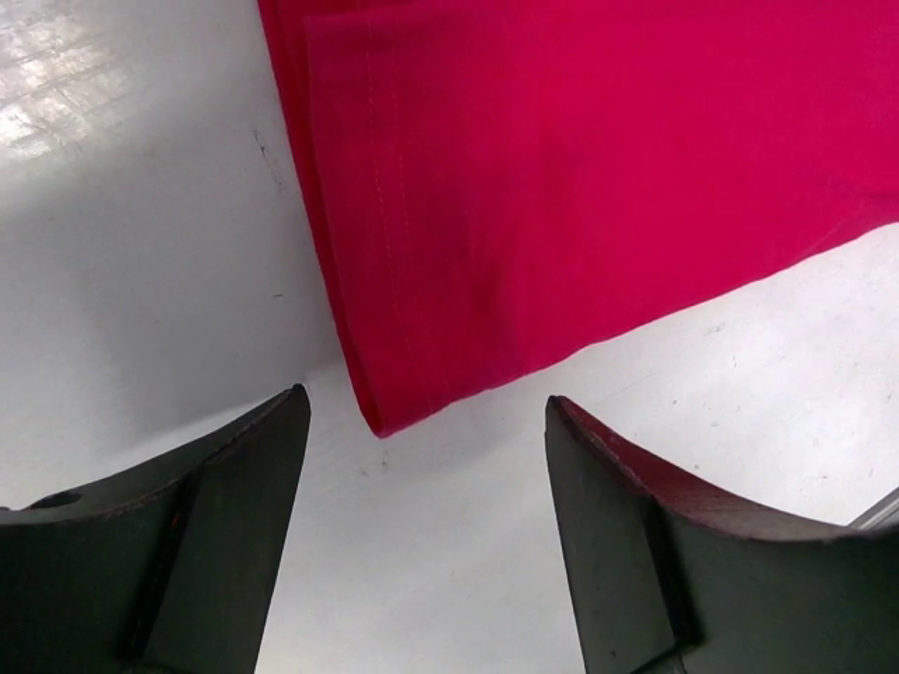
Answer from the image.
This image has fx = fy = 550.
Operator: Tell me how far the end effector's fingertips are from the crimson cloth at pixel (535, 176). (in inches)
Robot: 2.9 inches
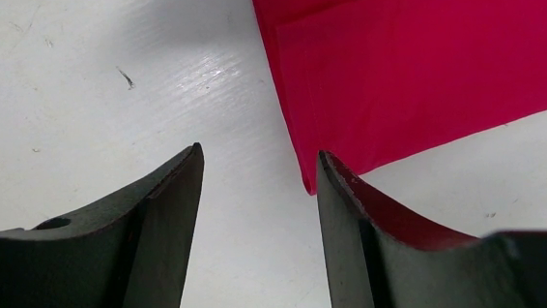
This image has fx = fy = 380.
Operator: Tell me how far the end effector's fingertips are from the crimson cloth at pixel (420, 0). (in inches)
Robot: 5.0 inches
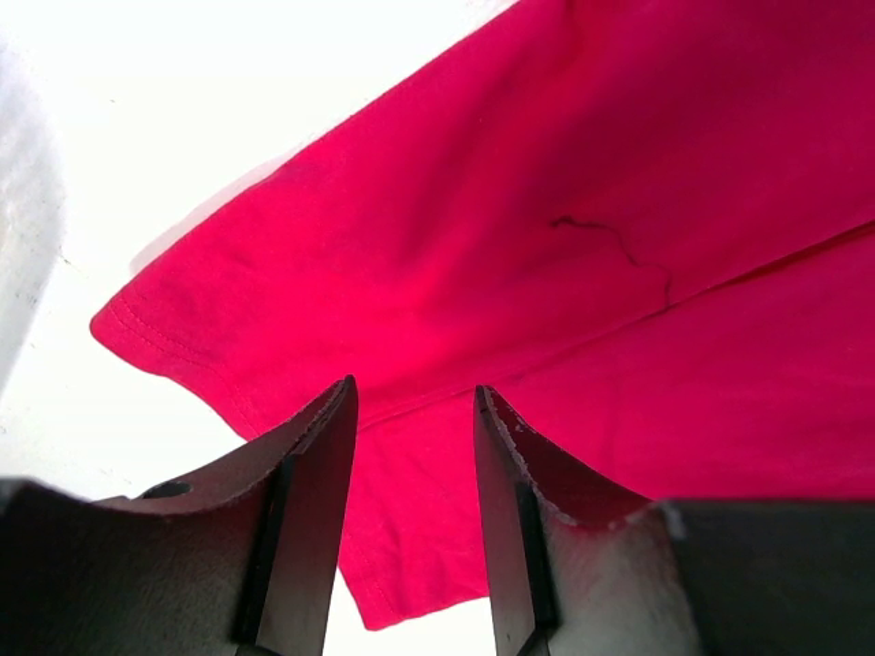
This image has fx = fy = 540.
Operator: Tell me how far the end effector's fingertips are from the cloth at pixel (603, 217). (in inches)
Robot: 3.2 inches
